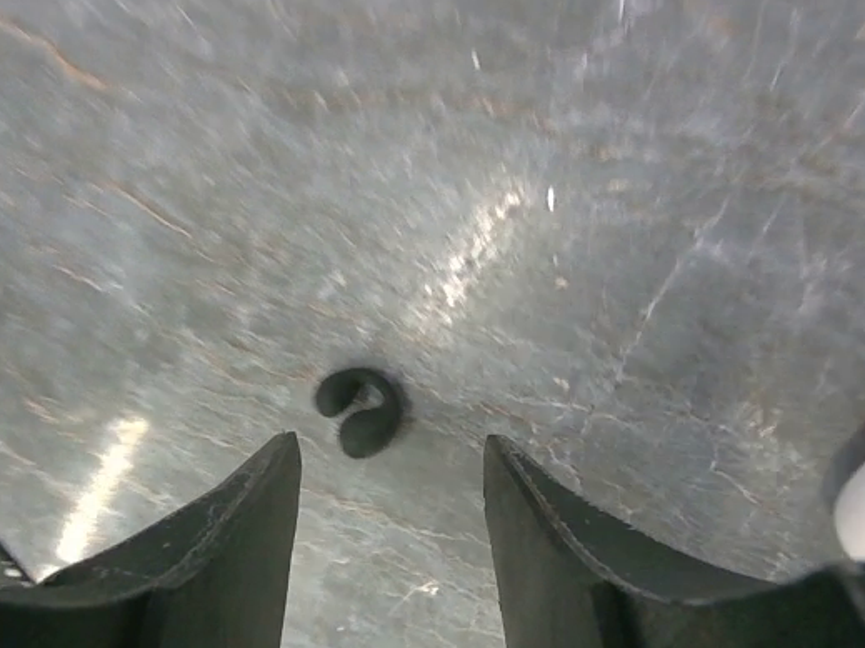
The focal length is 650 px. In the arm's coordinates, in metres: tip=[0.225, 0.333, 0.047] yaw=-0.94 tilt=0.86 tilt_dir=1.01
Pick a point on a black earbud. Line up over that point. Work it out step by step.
Black earbud: pixel (367, 432)
Spot straight below the gripper: (447, 422)
Gap right in the image ≈ -0.021 m
Gap up in the image ≈ -0.003 m
Image right, in the arm's axes = (cos(yaw), sin(yaw)) = (cos(-0.94), sin(-0.94)) = (0.590, -0.808)
Image up, in the arm's axes = (-sin(yaw), cos(yaw)) = (0.808, 0.590)
Move = gap right · image right + gap up · image up = -0.021 · (0.590, -0.808) + (-0.003) · (0.808, 0.590) = (-0.015, 0.015) m
Target = tip + move = (0.225, 0.333) + (-0.015, 0.015) = (0.210, 0.348) m
Length of the move = √((-0.015)² + 0.015²) = 0.021 m
Already lined up (within 0.02 m)? 0.021 ≥ 0.02, so no
